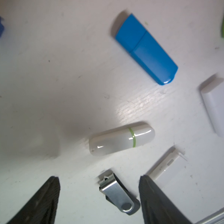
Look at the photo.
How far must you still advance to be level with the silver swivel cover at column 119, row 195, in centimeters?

1.4 cm.

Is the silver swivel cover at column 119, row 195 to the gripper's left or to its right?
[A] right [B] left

A

